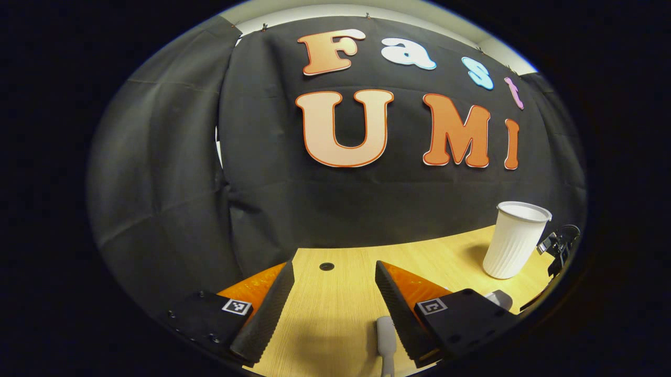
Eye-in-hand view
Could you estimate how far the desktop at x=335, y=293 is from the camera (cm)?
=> 37.5
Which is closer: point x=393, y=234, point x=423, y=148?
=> point x=423, y=148
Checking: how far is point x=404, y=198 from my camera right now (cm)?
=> 52.5
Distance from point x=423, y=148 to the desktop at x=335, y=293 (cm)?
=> 57.0
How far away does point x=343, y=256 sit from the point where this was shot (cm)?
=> 55.0
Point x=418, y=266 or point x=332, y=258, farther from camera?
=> point x=332, y=258
